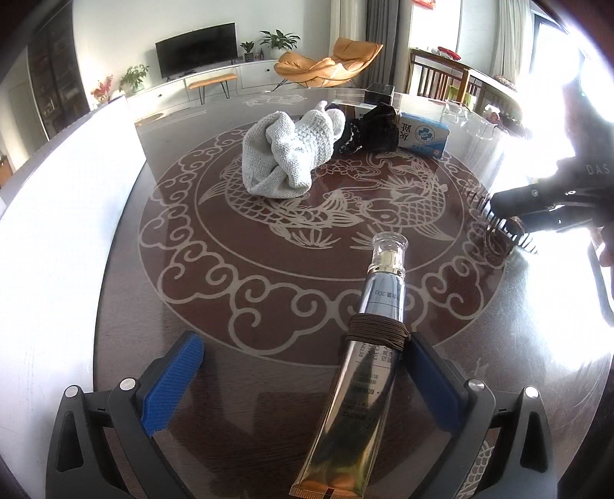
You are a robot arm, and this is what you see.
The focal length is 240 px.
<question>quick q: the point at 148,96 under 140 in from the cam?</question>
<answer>yep</answer>
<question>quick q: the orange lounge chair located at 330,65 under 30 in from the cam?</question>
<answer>nope</answer>
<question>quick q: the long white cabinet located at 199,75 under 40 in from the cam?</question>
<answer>nope</answer>
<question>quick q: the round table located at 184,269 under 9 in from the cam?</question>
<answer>yep</answer>
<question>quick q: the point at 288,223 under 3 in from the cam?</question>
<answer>nope</answer>
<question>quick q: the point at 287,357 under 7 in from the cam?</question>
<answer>yep</answer>
